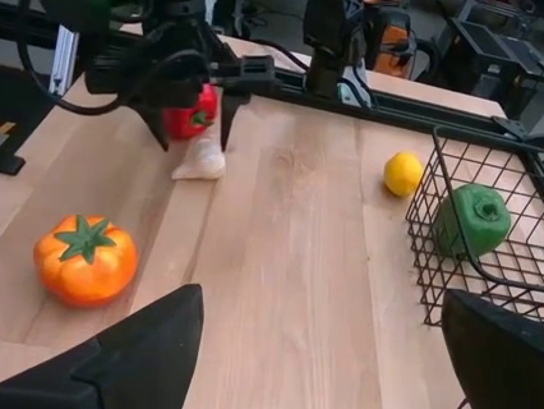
Query: How wide must the gripper open to fit around the lemon at (x=404, y=166) (cm)?
Result: approximately 5.3 centimetres
Query: Which of the two, the lemon at (x=404, y=166) or the green pepper at (x=474, y=200), is further from the camera?
Result: the lemon
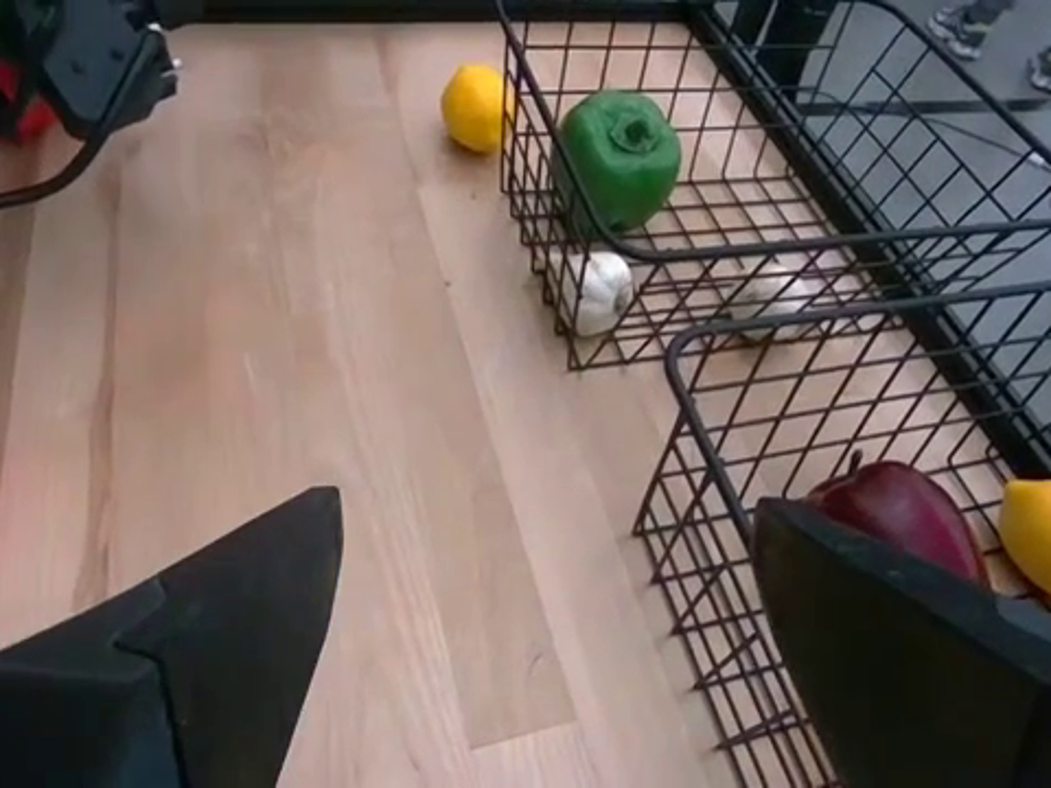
Query: How wide must the gripper open to fit around the garlic bulb at (x=598, y=292) (cm)?
Result: approximately 4.2 centimetres
